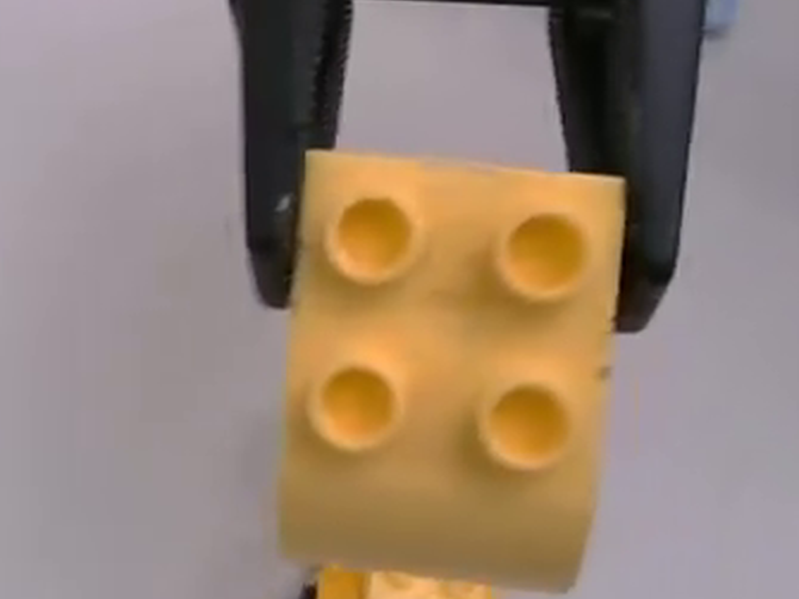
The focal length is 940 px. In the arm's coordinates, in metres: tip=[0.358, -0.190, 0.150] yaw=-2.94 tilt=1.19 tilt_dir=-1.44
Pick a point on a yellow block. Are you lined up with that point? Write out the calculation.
Yellow block: pixel (454, 363)
Where the gripper would land, going straight down: (368, 566)
Error right in the image: about 0.005 m
Error up in the image: about 0.012 m
Image right, in the arm's axes = (cos(yaw), sin(yaw)) = (cos(-2.94), sin(-2.94)) = (-0.980, -0.200)
Image up, in the arm's axes = (-sin(yaw), cos(yaw)) = (0.200, -0.980)
Move = error right * image right + error up * image up = 0.005 * (-0.980, -0.200) + 0.012 * (0.200, -0.980) = (-0.002, -0.013) m
Target = tip + move = (0.358, -0.190) + (-0.002, -0.013) = (0.356, -0.203) m
Distance to move = sqrt((-0.002)^2 + (-0.013)^2) = 0.013 m
Lined up (within 0.02 m)? 0.013 < 0.02, so yes
